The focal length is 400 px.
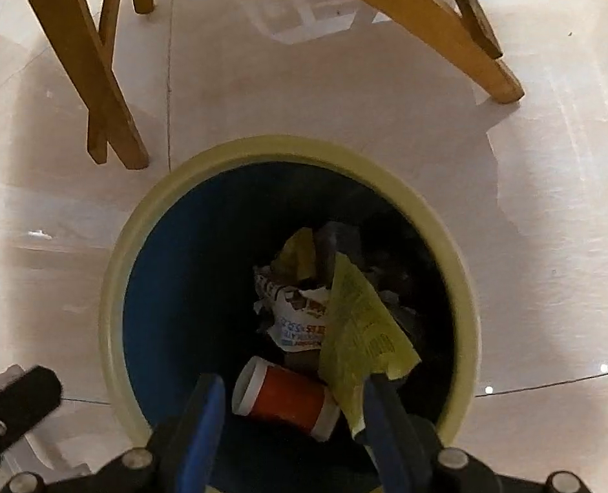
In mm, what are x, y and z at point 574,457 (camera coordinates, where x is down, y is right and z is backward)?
(239, 324, -337)

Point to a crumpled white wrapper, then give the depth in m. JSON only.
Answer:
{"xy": [298, 320], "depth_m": 0.328}

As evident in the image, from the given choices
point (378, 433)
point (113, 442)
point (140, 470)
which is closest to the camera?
point (140, 470)

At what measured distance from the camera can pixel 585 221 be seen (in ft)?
1.188

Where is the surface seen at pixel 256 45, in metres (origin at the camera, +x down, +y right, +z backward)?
(-0.286, -0.064, -0.507)

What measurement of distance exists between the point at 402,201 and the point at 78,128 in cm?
65.1

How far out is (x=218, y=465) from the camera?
0.814 ft

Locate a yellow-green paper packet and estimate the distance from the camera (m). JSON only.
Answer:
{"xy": [362, 333], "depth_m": 0.236}

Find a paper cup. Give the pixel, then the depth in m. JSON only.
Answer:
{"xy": [291, 397], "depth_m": 0.288}

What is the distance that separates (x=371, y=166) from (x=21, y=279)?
2.446ft

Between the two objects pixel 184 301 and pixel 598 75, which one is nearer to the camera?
pixel 184 301

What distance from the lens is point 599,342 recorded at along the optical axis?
345mm

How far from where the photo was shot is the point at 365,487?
0.208 meters

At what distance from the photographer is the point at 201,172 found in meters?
0.222

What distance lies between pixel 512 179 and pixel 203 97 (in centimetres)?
41.8

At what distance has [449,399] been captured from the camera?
0.178 m

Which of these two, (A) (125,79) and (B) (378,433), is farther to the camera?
(A) (125,79)

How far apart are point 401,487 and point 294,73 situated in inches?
19.69

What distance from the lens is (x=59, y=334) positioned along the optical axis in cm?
59.1

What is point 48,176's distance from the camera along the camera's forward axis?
0.628 meters
